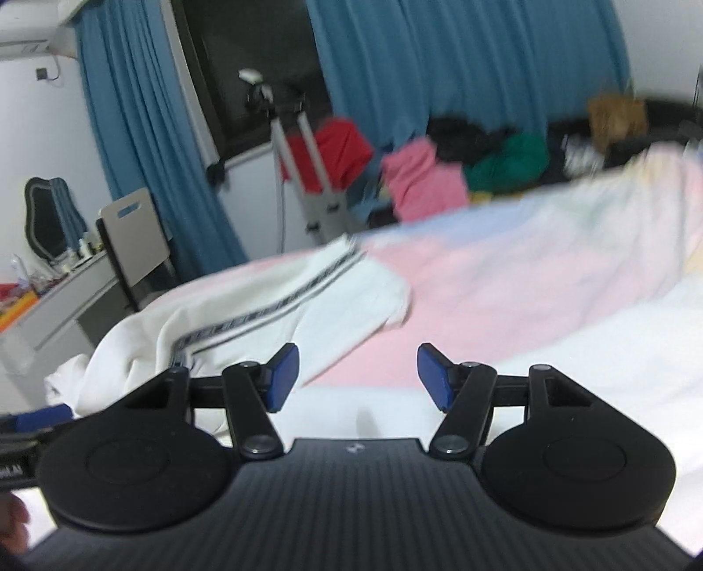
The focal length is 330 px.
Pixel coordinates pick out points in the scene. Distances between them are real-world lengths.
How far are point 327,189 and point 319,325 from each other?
100.7 centimetres

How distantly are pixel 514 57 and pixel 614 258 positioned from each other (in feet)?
4.661

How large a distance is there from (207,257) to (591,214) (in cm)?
194.6

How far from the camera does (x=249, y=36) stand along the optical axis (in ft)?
4.665

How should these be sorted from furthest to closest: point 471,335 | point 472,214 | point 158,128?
point 158,128 → point 472,214 → point 471,335

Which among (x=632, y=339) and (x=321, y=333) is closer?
(x=632, y=339)

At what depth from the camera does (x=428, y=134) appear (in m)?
1.384

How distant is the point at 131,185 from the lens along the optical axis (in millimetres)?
1716

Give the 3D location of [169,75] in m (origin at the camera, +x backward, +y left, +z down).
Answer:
(-1.381, 1.086, -1.166)

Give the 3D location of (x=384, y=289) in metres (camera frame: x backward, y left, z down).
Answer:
(-0.409, -0.032, 0.014)

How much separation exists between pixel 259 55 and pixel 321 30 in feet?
1.635

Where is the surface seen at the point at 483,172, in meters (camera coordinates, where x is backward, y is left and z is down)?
(-1.067, -0.449, -0.378)

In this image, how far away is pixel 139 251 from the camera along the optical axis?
1.241m

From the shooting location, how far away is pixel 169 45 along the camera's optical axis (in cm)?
134.8

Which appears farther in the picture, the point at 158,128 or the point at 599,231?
the point at 158,128

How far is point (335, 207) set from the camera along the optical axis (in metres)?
1.342

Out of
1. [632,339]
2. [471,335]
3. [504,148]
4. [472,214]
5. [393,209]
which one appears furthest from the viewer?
[393,209]

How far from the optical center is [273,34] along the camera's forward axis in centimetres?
140.8

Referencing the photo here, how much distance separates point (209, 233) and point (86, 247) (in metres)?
0.798

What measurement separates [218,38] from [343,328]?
2.009 metres

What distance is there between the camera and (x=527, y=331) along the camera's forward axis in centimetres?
29.6

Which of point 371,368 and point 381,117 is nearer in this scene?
point 371,368

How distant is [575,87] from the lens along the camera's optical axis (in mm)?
1178
